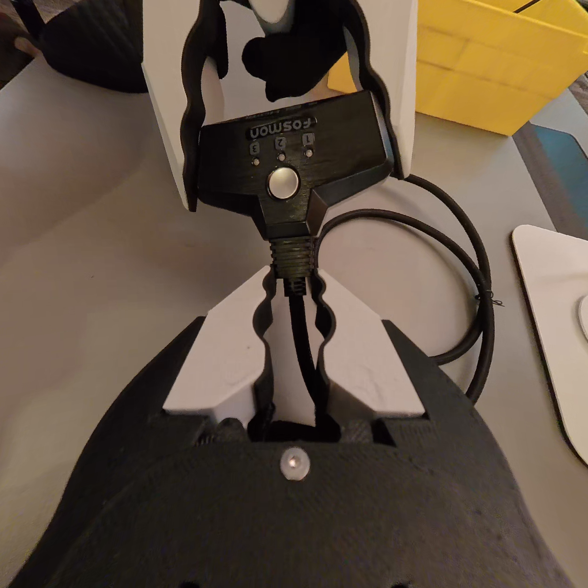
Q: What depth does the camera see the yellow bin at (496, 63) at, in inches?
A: About 10.6 in.
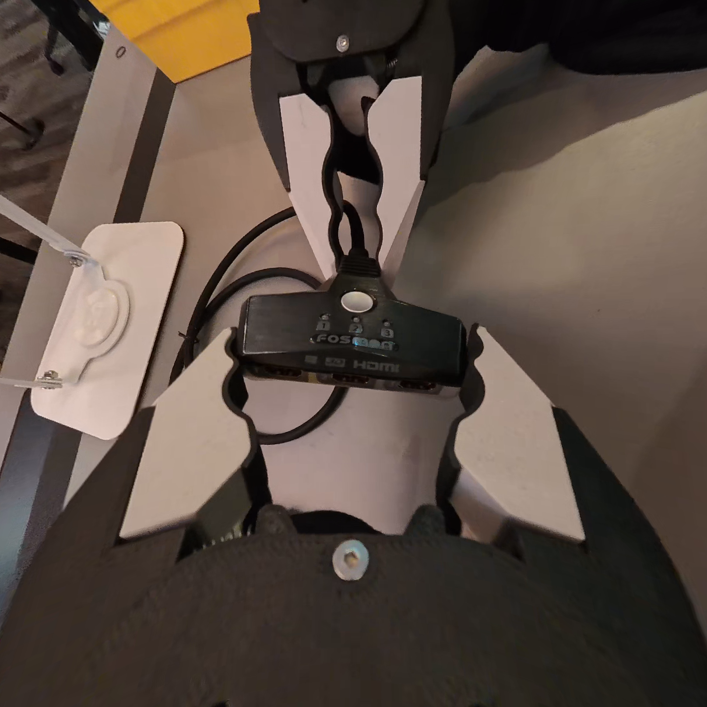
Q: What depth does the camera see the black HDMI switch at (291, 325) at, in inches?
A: About 4.6 in.
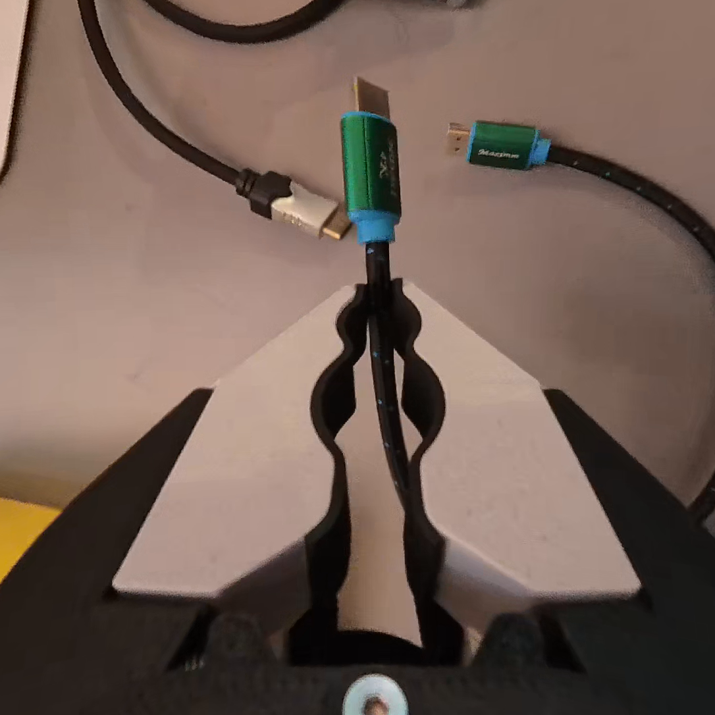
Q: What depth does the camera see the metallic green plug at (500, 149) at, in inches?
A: About 8.4 in.
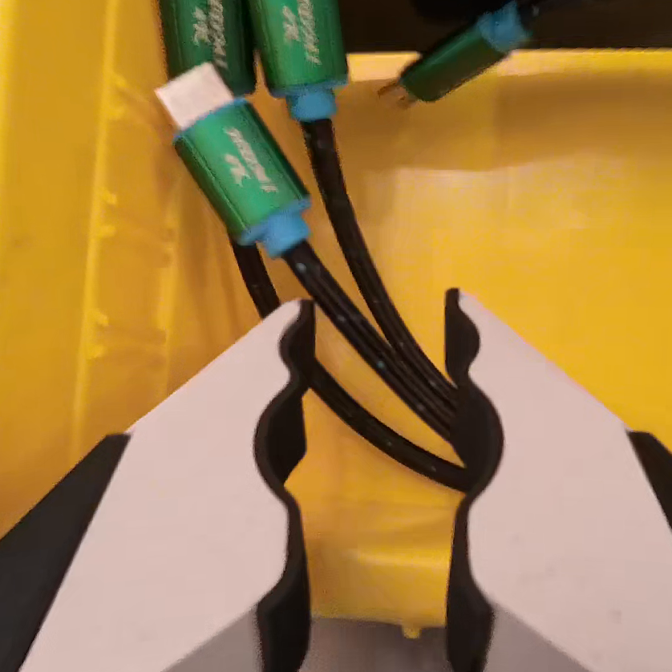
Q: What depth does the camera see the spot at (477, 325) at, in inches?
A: About 4.6 in.
